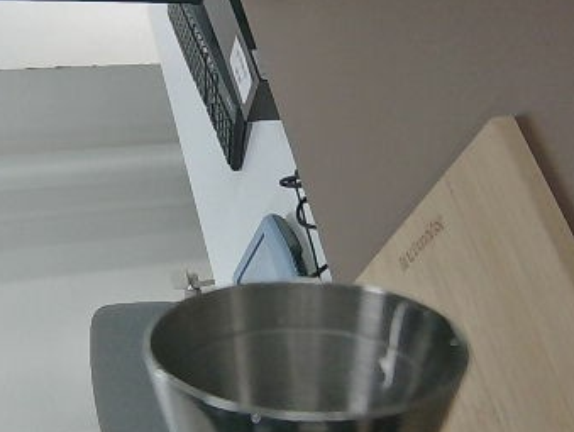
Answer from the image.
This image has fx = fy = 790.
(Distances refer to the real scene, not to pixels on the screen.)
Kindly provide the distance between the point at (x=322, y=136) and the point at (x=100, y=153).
1991mm

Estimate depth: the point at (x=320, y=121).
736mm

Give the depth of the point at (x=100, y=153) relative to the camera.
2610mm

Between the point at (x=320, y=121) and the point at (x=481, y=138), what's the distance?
266mm

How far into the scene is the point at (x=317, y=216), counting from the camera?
767mm

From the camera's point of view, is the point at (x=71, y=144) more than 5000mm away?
no

